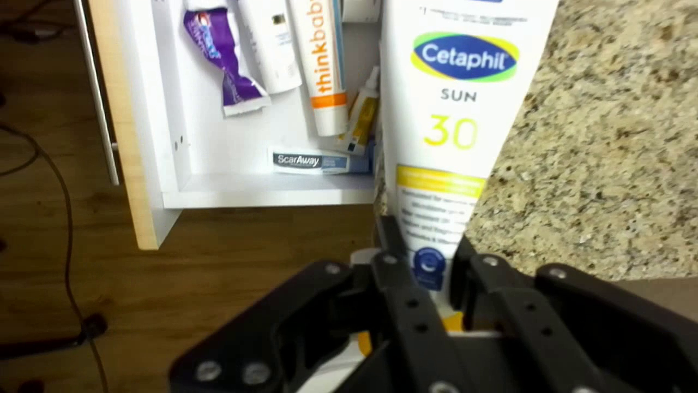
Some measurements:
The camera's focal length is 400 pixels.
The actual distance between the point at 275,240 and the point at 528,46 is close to 1.248 meters.
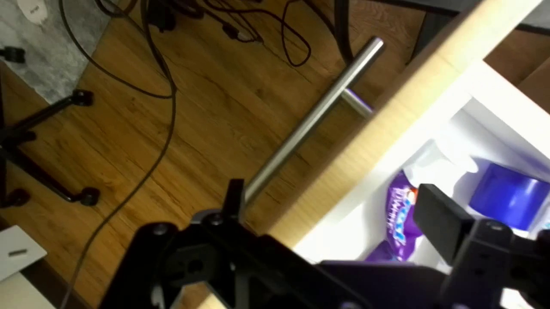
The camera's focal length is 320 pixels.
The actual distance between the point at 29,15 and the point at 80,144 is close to 0.499 meters.
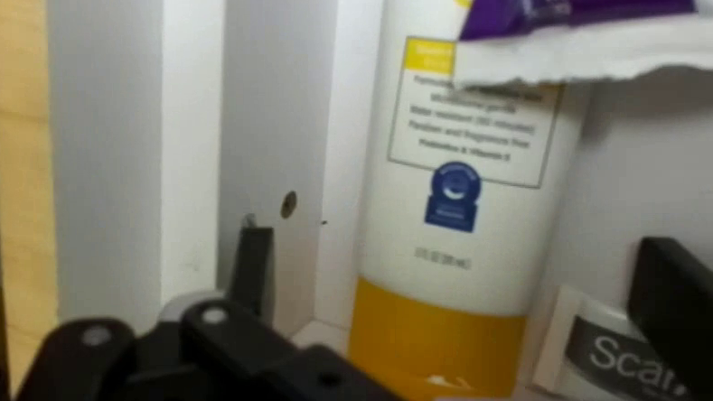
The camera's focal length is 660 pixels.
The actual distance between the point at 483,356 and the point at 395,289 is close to 0.028 meters.
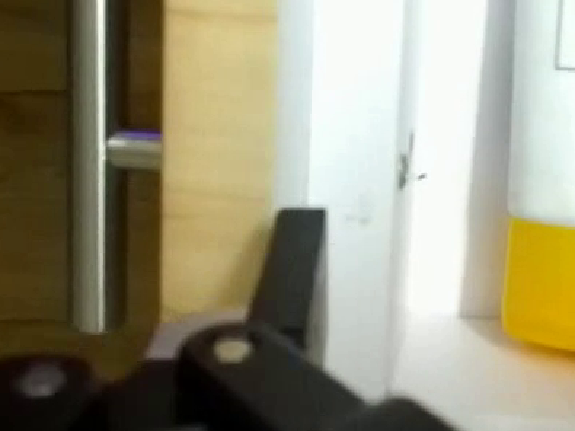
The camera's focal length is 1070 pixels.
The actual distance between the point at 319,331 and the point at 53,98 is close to 0.937 meters.
